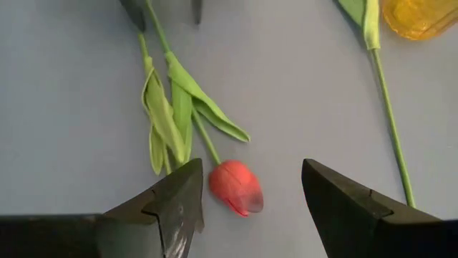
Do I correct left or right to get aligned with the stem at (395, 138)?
Right!
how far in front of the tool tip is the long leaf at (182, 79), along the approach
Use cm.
11.4 centimeters forward.
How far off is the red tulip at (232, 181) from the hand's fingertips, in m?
That's about 0.071 meters.
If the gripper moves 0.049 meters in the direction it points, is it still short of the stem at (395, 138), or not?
Yes
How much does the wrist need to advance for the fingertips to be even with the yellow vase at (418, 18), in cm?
Looks like 13.8 centimeters.
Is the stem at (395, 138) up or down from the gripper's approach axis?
It's down in the gripper's frame.
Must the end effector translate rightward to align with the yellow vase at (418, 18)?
Yes
